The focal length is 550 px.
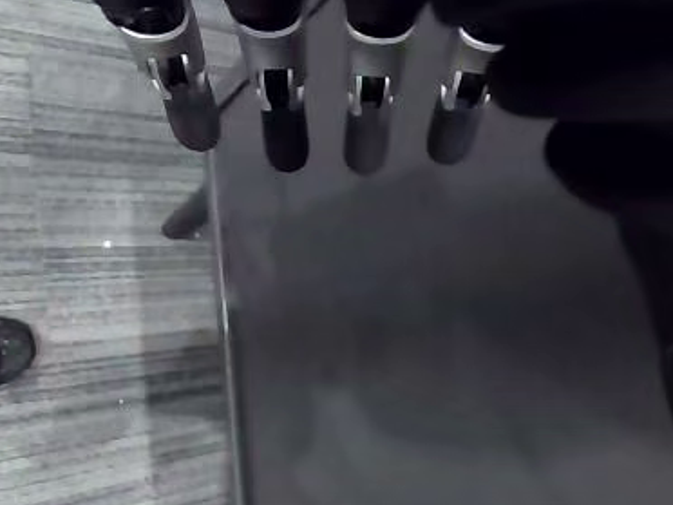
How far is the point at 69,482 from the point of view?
589mm

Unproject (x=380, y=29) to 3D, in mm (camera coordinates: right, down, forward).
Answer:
(9, -47, 114)

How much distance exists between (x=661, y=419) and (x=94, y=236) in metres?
0.58

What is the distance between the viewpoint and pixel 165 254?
644 millimetres

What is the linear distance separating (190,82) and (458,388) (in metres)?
0.16

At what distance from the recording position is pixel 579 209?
0.17 metres

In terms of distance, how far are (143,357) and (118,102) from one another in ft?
0.93

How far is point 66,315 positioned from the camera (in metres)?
0.60

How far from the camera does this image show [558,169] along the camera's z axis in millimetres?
75

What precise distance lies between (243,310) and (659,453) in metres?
0.27

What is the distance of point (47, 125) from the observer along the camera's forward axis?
602 millimetres

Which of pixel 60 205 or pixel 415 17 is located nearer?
pixel 415 17

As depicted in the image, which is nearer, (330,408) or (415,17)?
(415,17)

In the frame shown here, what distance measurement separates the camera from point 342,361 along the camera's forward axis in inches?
11.60

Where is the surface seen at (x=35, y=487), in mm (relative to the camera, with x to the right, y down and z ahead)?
(-293, 230, 576)

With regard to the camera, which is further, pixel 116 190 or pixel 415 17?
pixel 116 190

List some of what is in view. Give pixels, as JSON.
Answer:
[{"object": "dark smooth panel", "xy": [447, 388]}]

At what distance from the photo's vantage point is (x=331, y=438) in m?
0.31
